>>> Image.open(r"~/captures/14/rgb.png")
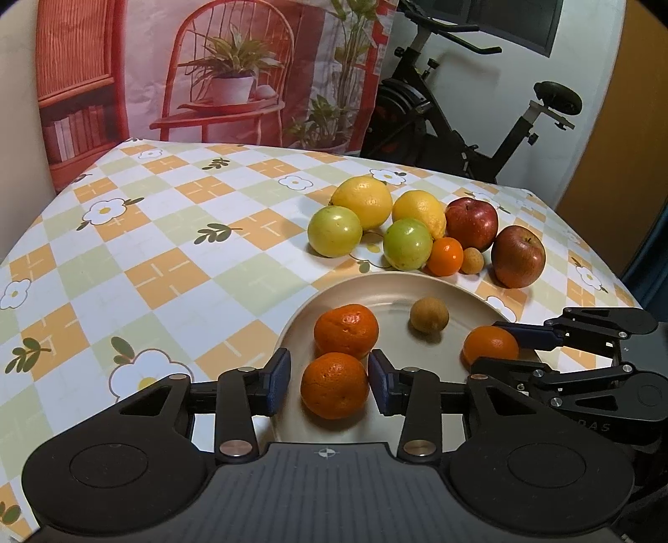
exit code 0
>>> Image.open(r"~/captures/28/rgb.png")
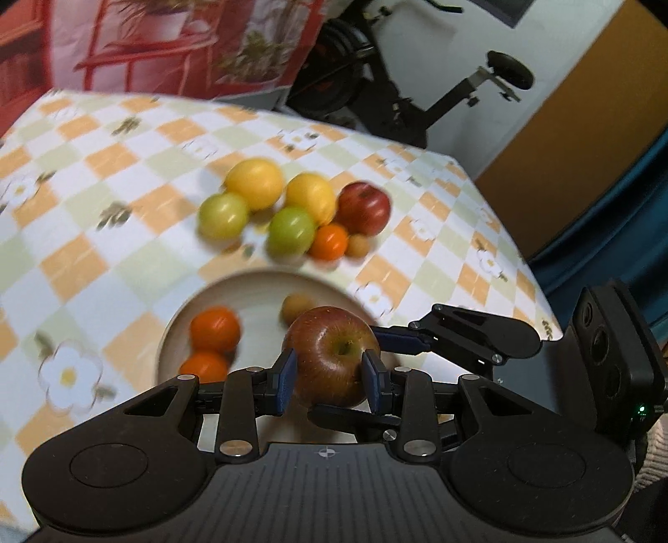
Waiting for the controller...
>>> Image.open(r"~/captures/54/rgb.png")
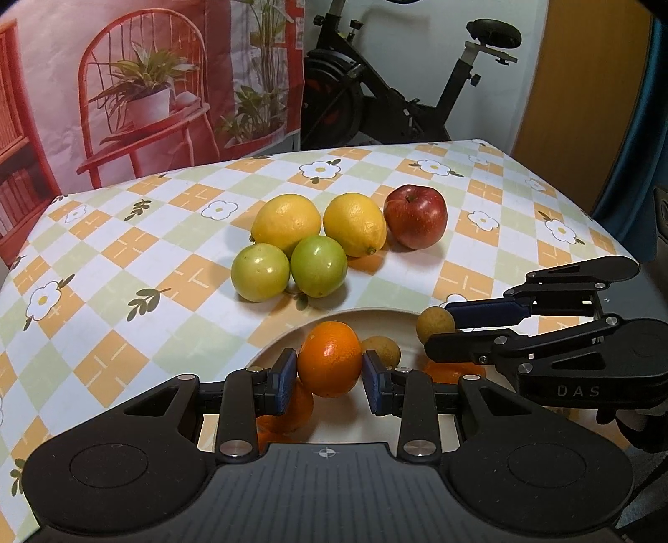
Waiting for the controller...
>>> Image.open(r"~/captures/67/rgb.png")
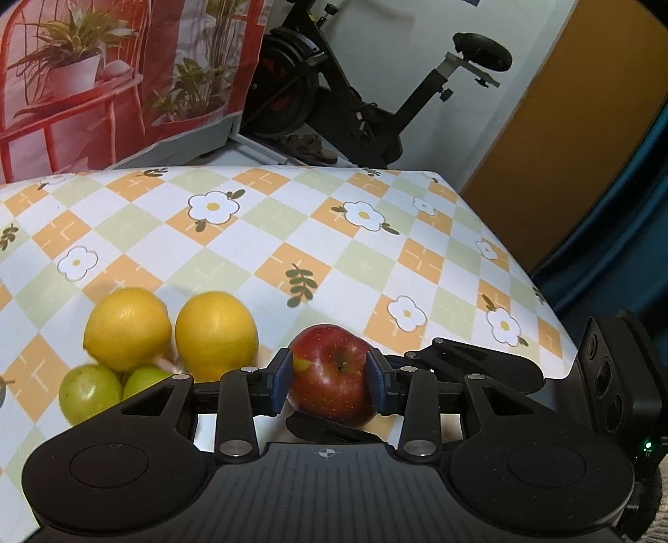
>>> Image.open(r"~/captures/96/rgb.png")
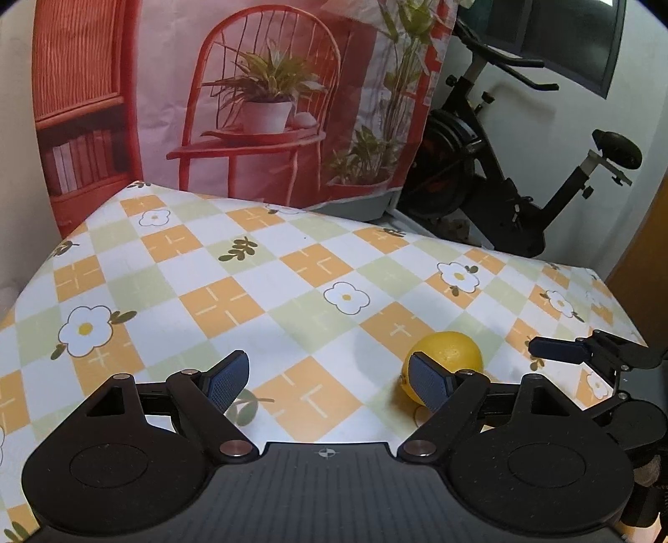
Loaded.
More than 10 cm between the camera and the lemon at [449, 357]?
Yes

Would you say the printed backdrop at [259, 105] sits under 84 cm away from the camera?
Yes

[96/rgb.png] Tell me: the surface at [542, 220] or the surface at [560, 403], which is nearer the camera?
The surface at [560, 403]

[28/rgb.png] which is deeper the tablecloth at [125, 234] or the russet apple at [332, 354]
The tablecloth

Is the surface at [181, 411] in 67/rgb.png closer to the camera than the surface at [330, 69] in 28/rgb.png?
Yes

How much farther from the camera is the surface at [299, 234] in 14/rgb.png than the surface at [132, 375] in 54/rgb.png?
10.1 cm

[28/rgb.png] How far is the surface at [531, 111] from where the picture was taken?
101.9 cm

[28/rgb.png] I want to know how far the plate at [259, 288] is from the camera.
25.9 cm

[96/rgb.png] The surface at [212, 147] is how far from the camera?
63.6 cm

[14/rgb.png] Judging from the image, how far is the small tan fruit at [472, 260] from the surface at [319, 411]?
21.9 cm

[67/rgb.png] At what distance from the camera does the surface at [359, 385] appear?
14.9 cm

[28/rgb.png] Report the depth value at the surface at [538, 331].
42.3 cm

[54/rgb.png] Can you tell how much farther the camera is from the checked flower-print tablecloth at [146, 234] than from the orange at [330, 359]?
16.4 cm

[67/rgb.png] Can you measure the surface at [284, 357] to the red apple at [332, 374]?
2.8 cm

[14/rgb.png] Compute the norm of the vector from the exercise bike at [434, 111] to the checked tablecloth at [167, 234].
128.1 cm

